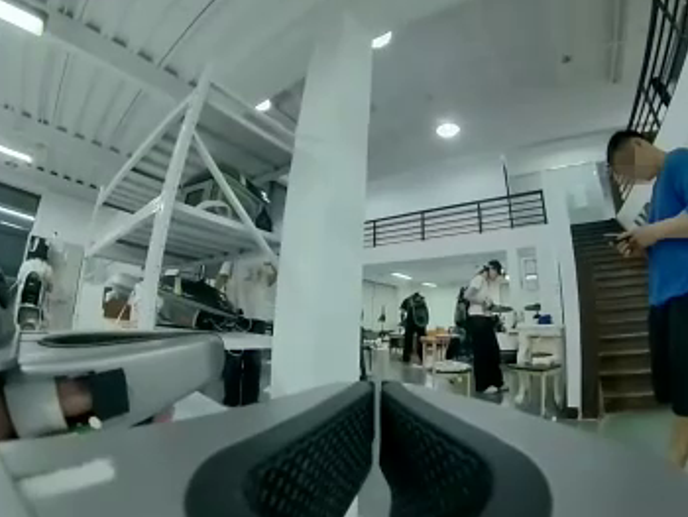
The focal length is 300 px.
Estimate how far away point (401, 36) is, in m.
4.355
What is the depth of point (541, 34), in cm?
400.3
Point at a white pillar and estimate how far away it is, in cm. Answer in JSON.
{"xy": [319, 240], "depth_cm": 100.1}
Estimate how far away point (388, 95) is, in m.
5.720
